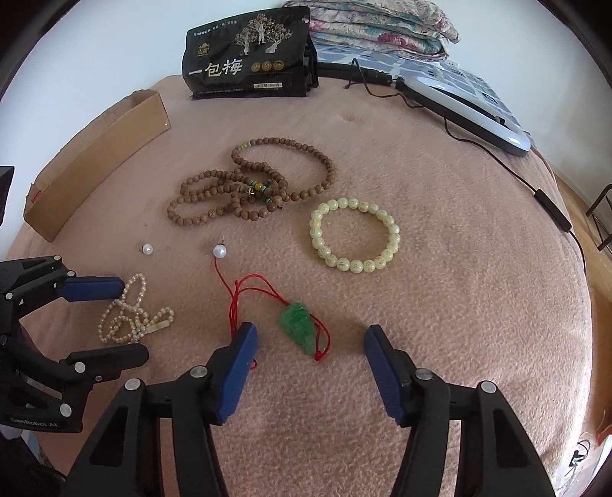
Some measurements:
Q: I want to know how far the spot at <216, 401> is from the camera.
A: 0.065 m.
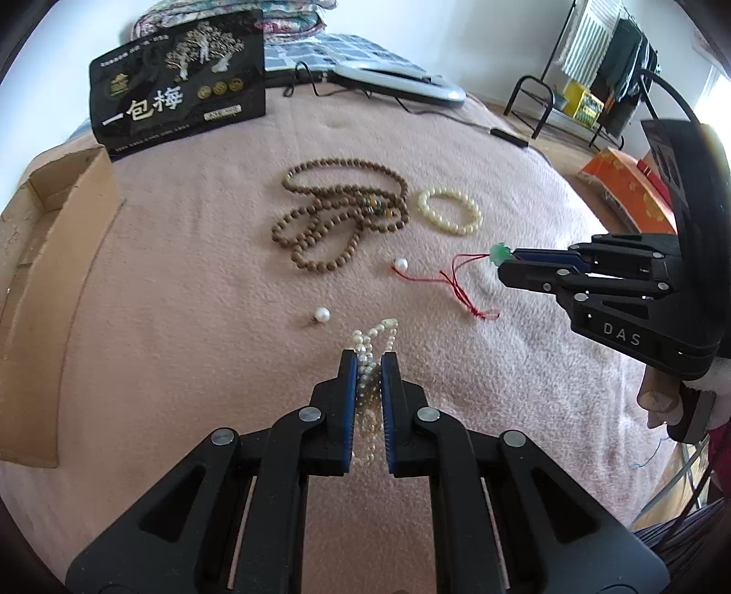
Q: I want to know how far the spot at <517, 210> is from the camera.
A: 0.263 m.
